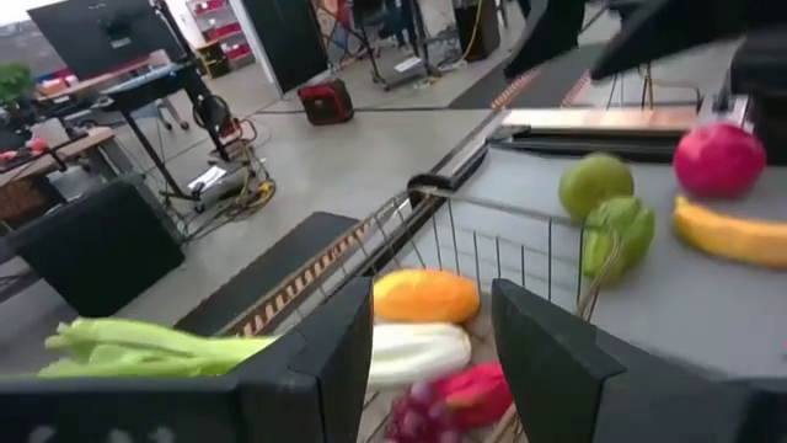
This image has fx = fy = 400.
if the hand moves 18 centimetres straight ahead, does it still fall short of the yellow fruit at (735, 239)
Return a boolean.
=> True
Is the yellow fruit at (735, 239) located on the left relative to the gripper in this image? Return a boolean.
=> False
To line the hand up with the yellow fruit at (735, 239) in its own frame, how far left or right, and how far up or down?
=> Right by 30.3 centimetres, down by 8.1 centimetres
